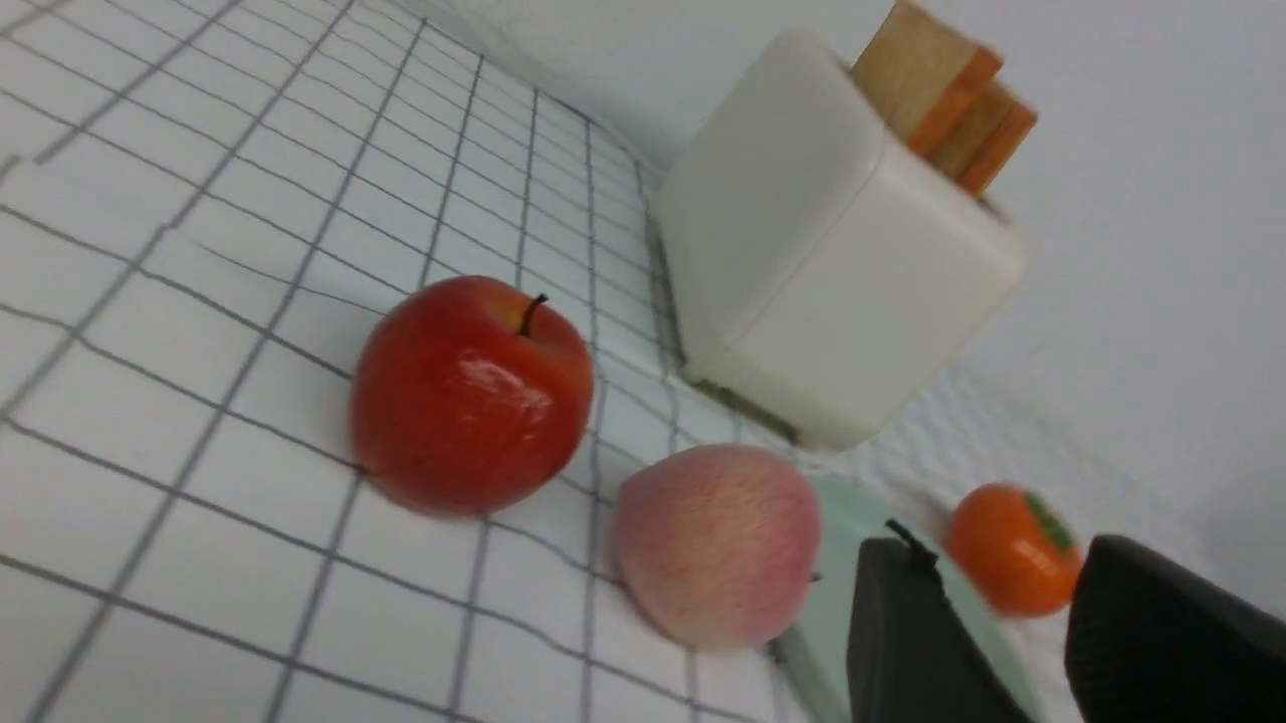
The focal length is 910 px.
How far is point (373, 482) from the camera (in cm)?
29.9
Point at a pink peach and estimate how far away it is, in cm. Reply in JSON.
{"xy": [714, 542], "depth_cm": 31.1}
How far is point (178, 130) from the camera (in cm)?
37.7
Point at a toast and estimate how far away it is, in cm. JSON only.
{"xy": [919, 70], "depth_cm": 48.7}
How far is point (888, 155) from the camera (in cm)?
43.5
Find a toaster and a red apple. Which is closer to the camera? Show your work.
Toaster: at (833, 242), depth: about 44.4 cm
Red apple: at (471, 396), depth: about 26.9 cm
Compare the depths: 26.9 < 44.4
Closer to the camera: red apple
